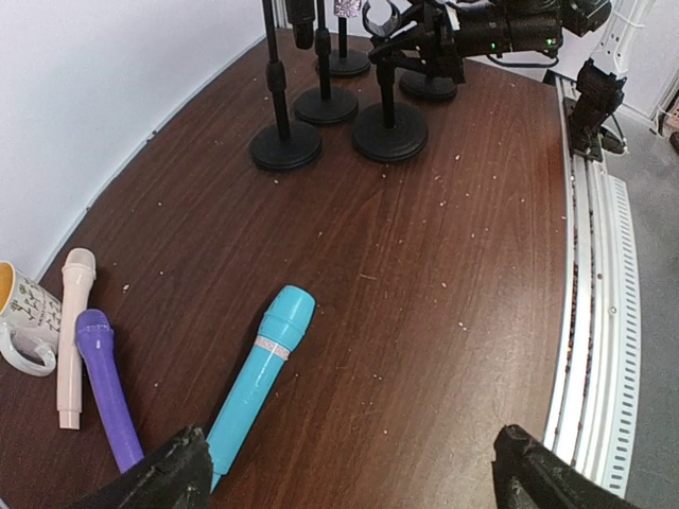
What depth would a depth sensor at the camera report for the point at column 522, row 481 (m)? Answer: 0.074
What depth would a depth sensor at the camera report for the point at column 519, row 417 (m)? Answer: 0.322
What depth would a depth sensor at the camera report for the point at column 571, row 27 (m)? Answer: 0.262
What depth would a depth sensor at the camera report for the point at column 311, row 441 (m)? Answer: 0.317
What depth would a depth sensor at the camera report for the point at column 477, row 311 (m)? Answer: 0.385
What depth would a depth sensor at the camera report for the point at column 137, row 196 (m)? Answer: 0.483
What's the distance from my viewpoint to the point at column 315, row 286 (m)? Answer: 0.403
